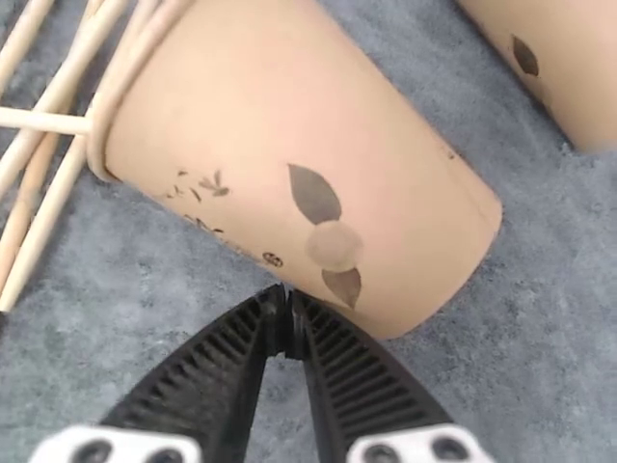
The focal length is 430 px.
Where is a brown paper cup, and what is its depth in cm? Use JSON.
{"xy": [255, 124], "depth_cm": 10.1}
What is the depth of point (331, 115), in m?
0.10
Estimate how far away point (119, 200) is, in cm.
14.6
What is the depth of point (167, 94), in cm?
9.8
